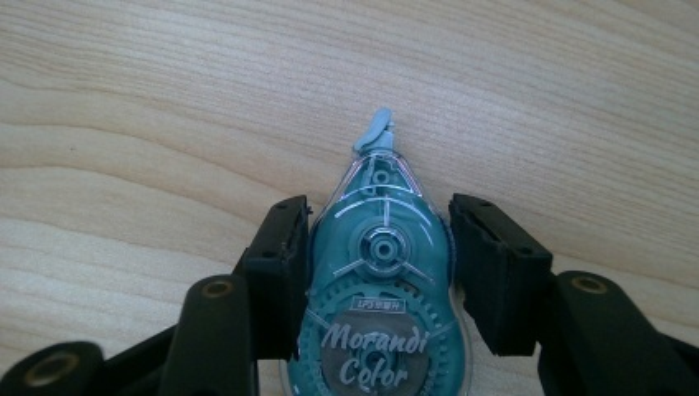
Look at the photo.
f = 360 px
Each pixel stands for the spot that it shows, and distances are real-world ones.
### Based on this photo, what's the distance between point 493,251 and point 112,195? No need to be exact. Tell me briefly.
The distance of point 493,251 from point 112,195 is about 114 millimetres.

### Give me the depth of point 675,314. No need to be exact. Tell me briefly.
Judging by eye, point 675,314 is 110 millimetres from the camera.

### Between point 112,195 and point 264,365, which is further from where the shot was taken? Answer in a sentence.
Of point 264,365 and point 112,195, the camera is farther from point 112,195.

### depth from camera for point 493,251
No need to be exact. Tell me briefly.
Point 493,251 lies at roughly 72 millimetres from the camera.

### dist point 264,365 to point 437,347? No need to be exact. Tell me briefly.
The straight-line distance between point 264,365 and point 437,347 is 43 millimetres.

